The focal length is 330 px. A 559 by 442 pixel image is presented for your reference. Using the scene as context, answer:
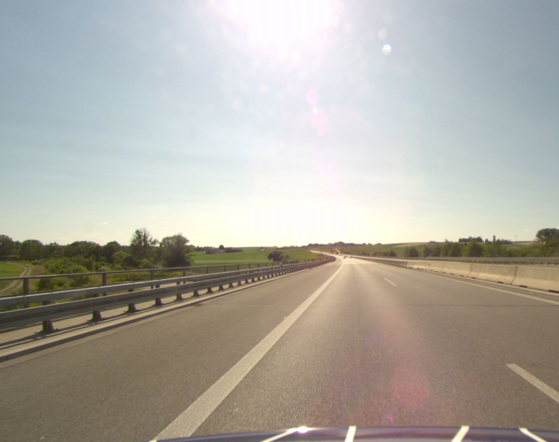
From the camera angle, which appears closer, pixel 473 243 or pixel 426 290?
pixel 426 290

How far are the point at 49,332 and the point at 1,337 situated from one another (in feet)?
4.11

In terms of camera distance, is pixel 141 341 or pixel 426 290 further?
pixel 426 290

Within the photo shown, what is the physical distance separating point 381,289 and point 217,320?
888 cm

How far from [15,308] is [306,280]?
17.1 m

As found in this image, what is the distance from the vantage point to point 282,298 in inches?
547

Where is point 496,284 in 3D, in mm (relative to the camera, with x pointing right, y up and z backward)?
(9985, -2827, -13466)

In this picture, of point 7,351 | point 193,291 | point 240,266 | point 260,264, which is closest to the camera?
point 7,351

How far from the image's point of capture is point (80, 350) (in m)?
7.39

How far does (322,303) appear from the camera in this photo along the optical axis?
37.9 feet

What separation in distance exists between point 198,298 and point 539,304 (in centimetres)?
1247

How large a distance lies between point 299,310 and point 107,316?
547 cm

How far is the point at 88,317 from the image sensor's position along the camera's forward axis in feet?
28.6

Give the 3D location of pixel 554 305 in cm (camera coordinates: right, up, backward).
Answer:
(797, -237, -803)

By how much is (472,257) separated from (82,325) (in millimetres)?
69338

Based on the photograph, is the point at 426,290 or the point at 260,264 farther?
the point at 260,264

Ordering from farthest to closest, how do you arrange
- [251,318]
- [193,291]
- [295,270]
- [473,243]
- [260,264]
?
1. [473,243]
2. [295,270]
3. [260,264]
4. [193,291]
5. [251,318]

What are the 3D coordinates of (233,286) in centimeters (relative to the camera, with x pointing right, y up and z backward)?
(-230, -356, -1865)

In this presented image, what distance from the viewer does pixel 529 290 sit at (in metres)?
10.6

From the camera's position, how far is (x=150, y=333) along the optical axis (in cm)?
860

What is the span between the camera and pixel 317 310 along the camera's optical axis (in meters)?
10.2

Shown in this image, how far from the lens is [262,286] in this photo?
20.6 metres

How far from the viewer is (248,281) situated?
2096 cm
